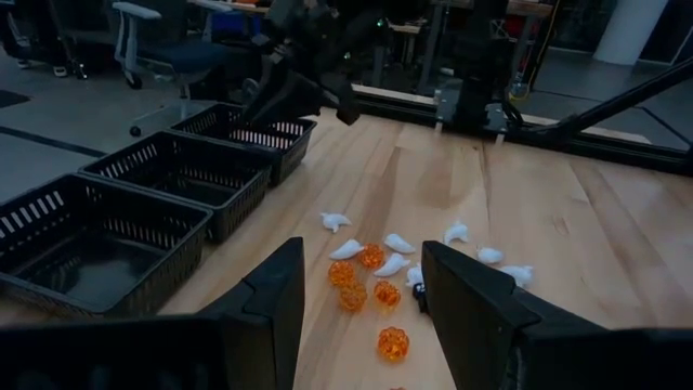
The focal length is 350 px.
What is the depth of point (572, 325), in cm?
6.0
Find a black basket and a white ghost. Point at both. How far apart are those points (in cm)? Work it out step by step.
Black basket: pixel (102, 242), depth ≈ 31.8 cm
White ghost: pixel (348, 250), depth ≈ 33.1 cm
Gap in the image plane ≈ 22.6 cm
Depth gap = 33.1 − 31.8 = 1.3 cm
Distance = √(gap in the image plane² + depth gap²) = √(22.6² + 1.3²) = 22.6 cm
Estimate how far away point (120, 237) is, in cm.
32.4
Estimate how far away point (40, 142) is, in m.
2.140
